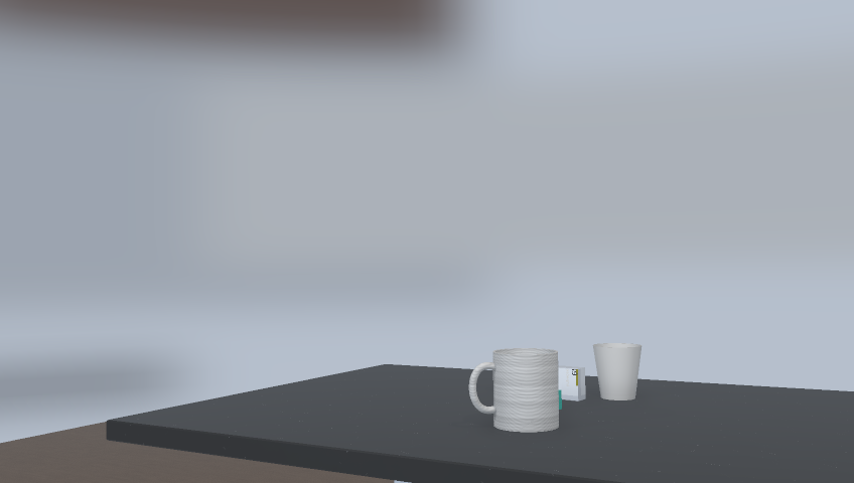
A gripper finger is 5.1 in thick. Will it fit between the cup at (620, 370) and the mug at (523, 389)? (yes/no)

yes

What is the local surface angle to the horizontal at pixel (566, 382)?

90 degrees

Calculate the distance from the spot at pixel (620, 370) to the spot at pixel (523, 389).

11.9 in

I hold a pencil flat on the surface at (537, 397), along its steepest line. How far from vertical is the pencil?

0 degrees

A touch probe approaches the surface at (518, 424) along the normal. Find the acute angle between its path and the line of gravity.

90 degrees

